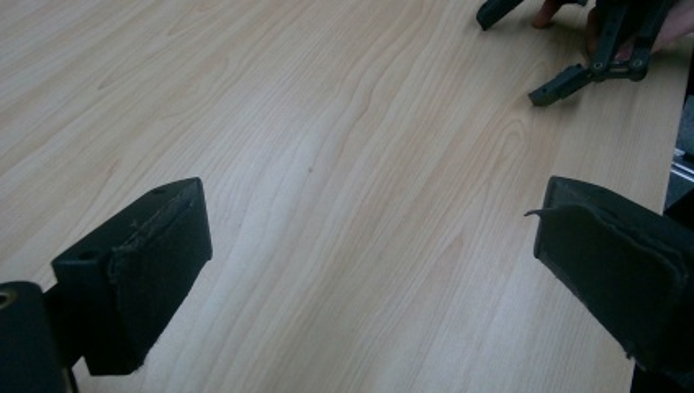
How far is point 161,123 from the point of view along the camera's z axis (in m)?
0.27

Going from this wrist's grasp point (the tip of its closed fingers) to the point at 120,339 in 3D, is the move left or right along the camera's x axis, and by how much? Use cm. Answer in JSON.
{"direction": "left", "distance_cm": 4.8}

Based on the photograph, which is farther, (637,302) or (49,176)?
(49,176)

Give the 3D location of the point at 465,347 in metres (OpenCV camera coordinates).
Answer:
(0.070, 0.090, 0.210)

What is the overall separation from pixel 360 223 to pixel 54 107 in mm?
251

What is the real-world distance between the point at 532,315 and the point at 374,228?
0.11 metres

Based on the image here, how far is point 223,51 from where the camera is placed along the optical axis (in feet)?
1.00

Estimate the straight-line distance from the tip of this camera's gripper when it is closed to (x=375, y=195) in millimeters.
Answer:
140

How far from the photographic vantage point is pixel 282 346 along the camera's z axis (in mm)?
205

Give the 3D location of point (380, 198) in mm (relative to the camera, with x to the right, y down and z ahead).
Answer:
(23, 2, 250)

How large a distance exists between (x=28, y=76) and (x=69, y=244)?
0.16 m

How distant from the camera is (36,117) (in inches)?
10.45

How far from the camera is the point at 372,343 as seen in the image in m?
0.21

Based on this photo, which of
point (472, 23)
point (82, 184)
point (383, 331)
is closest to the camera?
point (383, 331)

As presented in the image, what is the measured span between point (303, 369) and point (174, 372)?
0.07 m

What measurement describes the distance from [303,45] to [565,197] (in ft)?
0.92

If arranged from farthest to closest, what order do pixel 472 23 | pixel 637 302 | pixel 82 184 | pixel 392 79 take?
pixel 472 23 > pixel 392 79 > pixel 82 184 > pixel 637 302

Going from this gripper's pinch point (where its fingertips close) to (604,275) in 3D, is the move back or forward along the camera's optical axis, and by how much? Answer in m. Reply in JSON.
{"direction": "back", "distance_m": 0.041}

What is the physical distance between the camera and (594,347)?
21.4cm

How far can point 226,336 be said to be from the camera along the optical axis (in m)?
0.21

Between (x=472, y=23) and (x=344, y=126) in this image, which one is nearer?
(x=344, y=126)

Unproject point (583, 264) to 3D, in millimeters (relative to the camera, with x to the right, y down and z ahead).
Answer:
(51, 15, 76)

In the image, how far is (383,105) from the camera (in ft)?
0.94

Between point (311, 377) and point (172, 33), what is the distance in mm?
301

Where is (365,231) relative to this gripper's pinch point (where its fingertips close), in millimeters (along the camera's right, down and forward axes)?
(3, 21, 127)

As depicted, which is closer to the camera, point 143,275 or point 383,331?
point 143,275

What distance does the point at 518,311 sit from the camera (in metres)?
0.22
